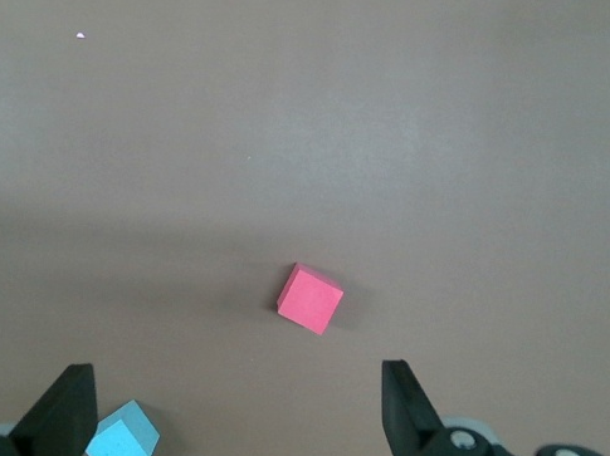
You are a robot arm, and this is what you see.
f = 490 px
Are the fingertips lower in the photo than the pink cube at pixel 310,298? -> Yep
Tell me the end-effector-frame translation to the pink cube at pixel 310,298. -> 60 millimetres to the right, then 116 millimetres down, then 403 millimetres forward
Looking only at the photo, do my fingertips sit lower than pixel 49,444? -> Nope
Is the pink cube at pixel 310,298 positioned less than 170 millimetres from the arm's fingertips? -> Nope
